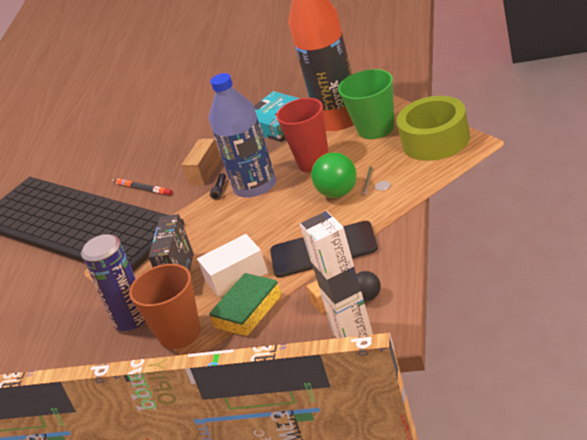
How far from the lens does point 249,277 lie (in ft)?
5.15

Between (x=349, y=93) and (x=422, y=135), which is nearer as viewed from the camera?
(x=422, y=135)

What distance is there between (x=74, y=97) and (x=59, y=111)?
1.85 inches

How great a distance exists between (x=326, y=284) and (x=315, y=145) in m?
0.41

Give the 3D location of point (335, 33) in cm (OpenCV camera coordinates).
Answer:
(6.4, -28.4, 177.8)

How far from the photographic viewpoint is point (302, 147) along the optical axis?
1.75 meters

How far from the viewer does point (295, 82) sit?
202.5 cm

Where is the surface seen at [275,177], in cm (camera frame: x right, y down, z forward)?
(-2.7, -6.6, 179.3)

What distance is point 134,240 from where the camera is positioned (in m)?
1.73

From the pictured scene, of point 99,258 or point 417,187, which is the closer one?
point 99,258

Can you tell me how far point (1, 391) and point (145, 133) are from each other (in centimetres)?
85.1

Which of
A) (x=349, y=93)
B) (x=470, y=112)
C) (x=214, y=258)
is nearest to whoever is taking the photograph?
(x=214, y=258)

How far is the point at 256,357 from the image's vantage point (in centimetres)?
116.7

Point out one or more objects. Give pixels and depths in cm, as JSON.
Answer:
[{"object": "ball", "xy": [334, 175], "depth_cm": 167.2}, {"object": "box", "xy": [171, 243], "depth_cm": 159.6}]

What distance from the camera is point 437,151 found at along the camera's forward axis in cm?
172.2

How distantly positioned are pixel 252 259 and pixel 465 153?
371mm

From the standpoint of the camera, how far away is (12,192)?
1927mm

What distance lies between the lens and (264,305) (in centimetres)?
153.6
